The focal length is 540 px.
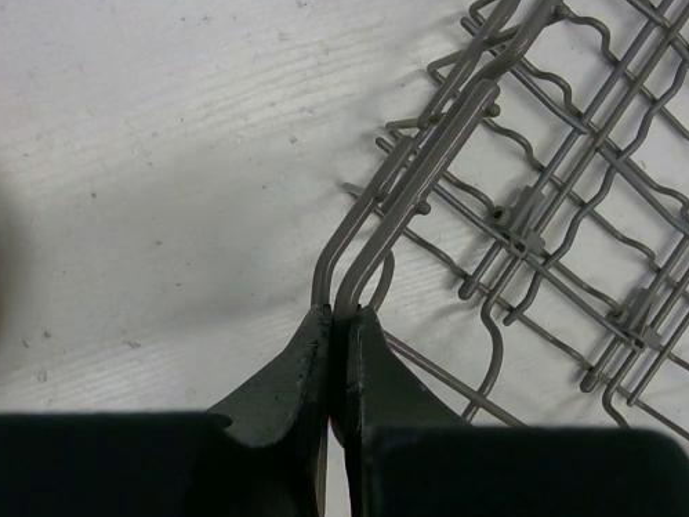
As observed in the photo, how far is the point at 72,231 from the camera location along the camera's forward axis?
198 mm

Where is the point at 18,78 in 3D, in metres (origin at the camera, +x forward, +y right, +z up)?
(0.186, -0.110, 0.061)

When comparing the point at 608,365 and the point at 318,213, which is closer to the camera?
the point at 318,213

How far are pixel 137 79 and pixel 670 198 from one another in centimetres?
23.7

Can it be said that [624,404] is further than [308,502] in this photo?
Yes

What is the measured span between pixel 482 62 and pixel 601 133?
6.4 centimetres

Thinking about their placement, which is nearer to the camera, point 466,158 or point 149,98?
point 149,98

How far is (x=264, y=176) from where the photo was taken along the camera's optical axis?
0.208 m

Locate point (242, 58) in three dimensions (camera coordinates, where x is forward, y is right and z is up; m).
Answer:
(0.199, -0.038, 0.074)

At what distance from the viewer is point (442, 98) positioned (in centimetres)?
21.3

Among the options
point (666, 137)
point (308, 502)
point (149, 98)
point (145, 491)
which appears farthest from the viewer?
point (666, 137)

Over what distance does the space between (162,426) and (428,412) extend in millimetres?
57

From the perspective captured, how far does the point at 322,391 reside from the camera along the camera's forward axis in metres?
0.102

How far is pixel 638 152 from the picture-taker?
0.783ft

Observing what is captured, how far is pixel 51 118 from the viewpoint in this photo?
19.0 cm

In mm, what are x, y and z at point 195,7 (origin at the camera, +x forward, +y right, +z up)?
(193, -53, 90)

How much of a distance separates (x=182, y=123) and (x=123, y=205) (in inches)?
1.45

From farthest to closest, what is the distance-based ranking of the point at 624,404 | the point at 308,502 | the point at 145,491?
the point at 624,404 → the point at 308,502 → the point at 145,491

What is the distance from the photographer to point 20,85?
0.186m

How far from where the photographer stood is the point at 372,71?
210 mm

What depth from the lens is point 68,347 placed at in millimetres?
205

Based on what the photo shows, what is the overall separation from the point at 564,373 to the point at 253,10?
0.209 m

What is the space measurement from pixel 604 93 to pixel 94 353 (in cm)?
23.4
